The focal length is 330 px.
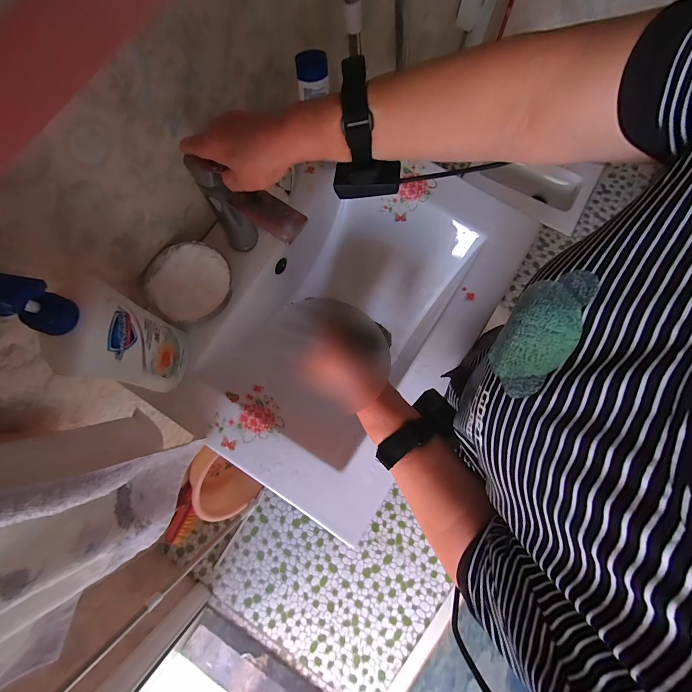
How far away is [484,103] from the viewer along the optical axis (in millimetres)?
262

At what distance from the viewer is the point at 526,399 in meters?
0.21

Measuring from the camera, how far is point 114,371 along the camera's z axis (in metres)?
0.36

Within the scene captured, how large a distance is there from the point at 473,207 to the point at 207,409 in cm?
54.9

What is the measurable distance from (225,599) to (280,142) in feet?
4.68

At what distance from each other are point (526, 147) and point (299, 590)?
1.40m

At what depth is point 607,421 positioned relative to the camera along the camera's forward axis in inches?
6.50

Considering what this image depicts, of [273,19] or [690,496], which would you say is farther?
[273,19]

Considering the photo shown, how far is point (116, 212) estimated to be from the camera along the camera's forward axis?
392 millimetres

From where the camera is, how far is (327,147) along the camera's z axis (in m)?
0.31

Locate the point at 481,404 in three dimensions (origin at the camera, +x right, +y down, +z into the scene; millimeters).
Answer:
(99, 43, 240)

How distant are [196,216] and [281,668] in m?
1.42

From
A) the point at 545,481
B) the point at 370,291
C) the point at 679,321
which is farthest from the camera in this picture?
the point at 370,291

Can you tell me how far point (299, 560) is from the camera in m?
1.18

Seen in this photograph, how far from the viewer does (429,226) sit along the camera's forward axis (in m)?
0.59

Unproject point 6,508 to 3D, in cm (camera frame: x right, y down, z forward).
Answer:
(-21.1, 10.1, 19.9)

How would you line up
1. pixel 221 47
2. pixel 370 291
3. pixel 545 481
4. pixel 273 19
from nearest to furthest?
pixel 545 481 < pixel 221 47 < pixel 273 19 < pixel 370 291

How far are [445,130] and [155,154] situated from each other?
0.34 metres

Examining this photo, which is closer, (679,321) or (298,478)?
(679,321)

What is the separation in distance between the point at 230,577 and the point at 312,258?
1181mm

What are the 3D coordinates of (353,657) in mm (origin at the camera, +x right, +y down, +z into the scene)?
(24, 1066, 1098)

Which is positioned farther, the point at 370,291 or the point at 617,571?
the point at 370,291

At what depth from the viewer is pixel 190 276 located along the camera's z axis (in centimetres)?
48.9
